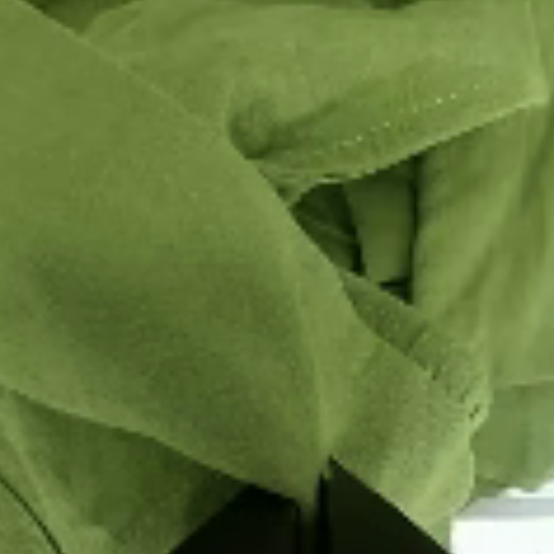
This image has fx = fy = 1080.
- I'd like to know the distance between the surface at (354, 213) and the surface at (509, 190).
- 1.8in.
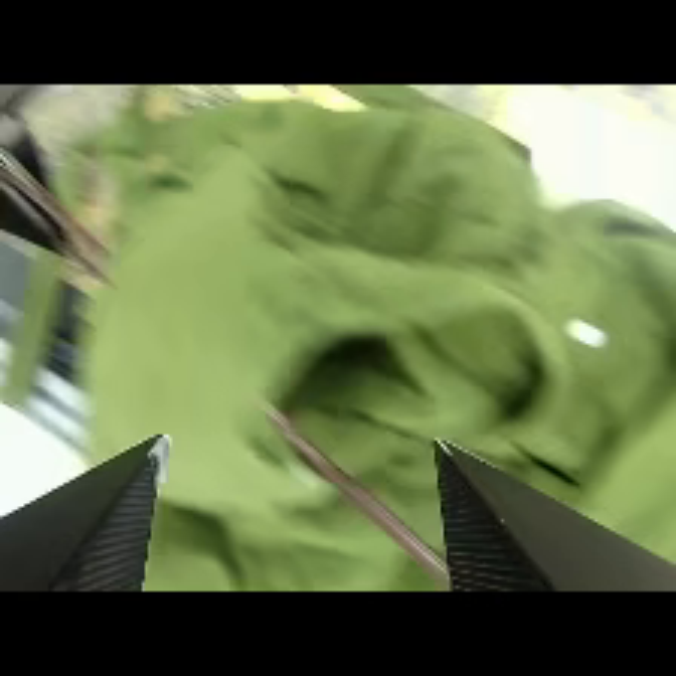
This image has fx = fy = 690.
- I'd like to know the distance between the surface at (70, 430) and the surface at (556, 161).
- 16.7in.
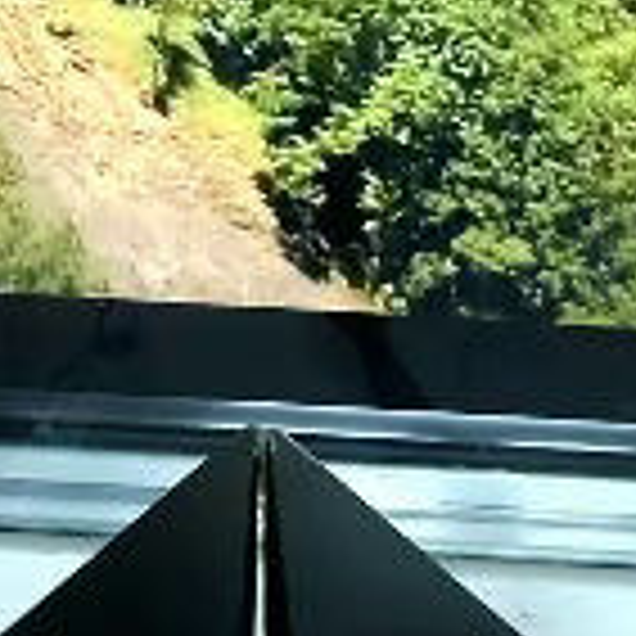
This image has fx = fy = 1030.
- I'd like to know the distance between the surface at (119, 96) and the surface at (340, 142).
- 3.3in.
